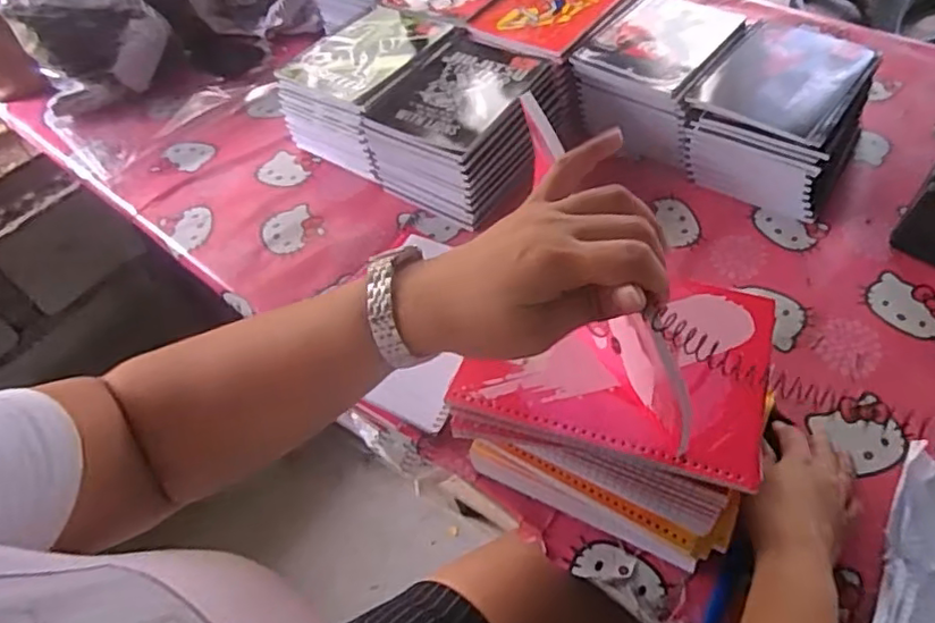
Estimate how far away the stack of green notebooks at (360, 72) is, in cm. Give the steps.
Endpoints: (388, 7), (316, 158)
Real size ≈ 23.0 cm
Size in the image = sqrt((388 - 316)^2 + (158 - 7)^2) = 167 px
Focal length ≈ 660 px
Depth = focal length * real size / size in the image = 660 * 23.0 / 167 = 90.9 cm
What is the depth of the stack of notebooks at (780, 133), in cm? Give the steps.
Endpoints: (808, 25), (740, 201)
Real size ≈ 23.4 cm
Size in the image = sqrt((808 - 740)^2 + (201 - 25)^2) = 189 px
Depth = focal length * real size / size in the image = 660 * 23.4 / 189 = 81.7 cm
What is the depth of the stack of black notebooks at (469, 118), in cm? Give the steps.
Endpoints: (526, 56), (413, 206)
Real size ≈ 23.7 cm
Size in the image = sqrt((526 - 413)^2 + (206 - 56)^2) = 188 px
Depth = focal length * real size / size in the image = 660 * 23.7 / 188 = 83.2 cm
